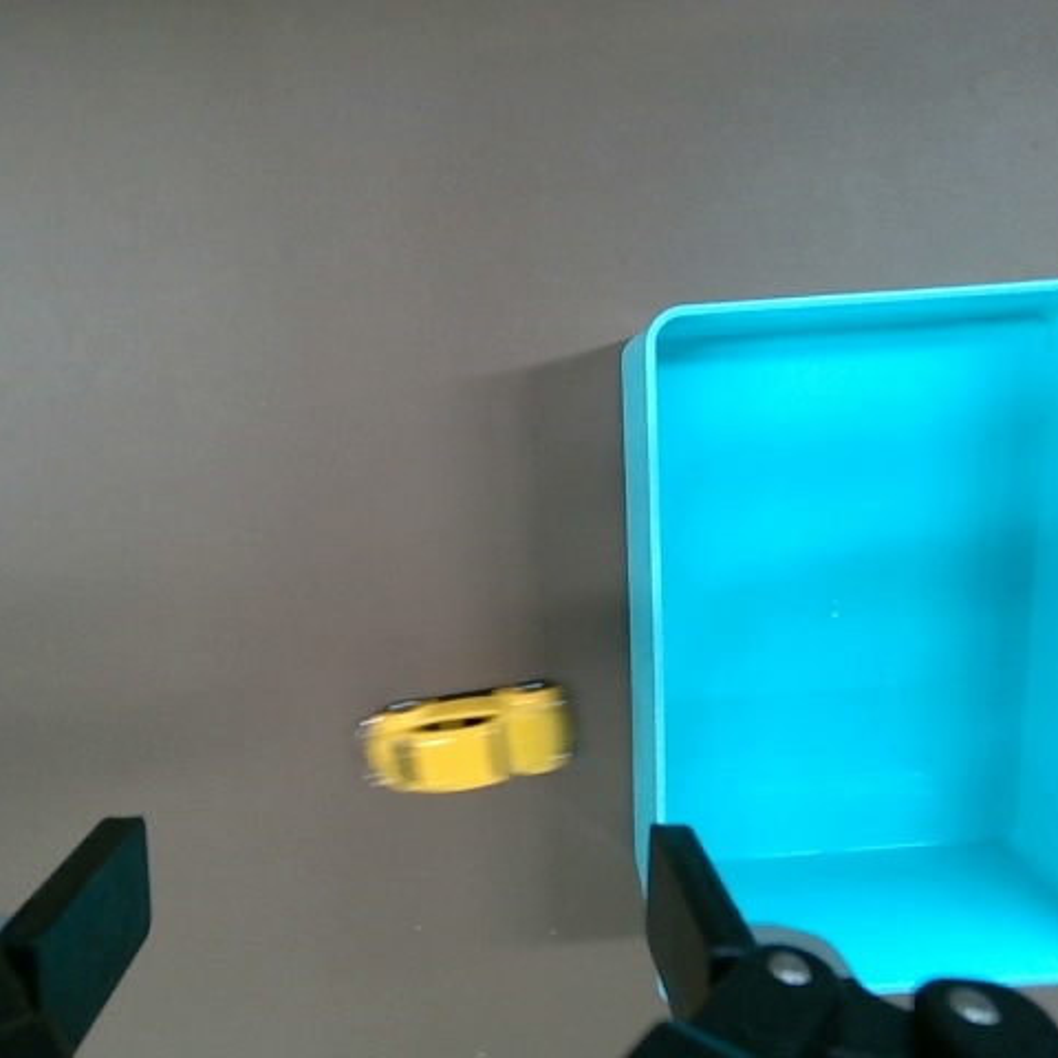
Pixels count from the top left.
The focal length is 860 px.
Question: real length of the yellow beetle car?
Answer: About 11.5 cm.

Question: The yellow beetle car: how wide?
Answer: About 4.8 cm.

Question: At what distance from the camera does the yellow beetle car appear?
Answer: About 44.2 cm.

